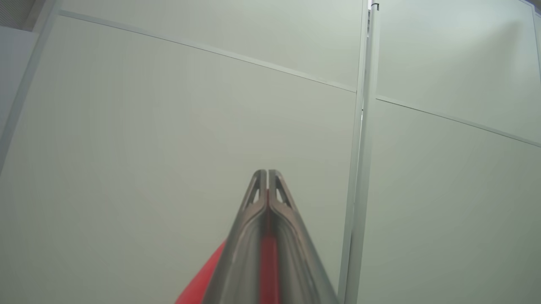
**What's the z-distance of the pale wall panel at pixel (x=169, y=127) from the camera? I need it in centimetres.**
57.0

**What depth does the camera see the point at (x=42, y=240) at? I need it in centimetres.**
45.8

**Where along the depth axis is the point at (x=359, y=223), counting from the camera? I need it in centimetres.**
68.3

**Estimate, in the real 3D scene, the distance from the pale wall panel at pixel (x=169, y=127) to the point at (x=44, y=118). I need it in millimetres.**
303

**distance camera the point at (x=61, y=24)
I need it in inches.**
20.8

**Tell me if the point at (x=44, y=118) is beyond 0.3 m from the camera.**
yes

